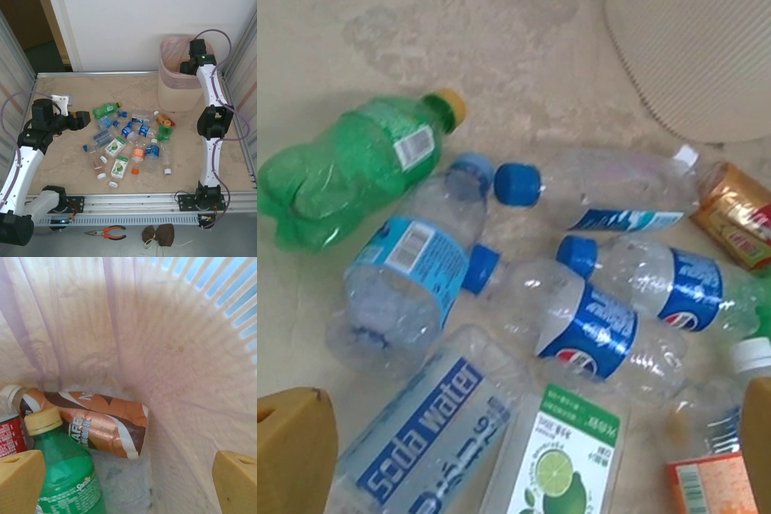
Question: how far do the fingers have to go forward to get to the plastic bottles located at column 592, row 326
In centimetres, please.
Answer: 20.4

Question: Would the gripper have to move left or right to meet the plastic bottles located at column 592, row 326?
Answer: right

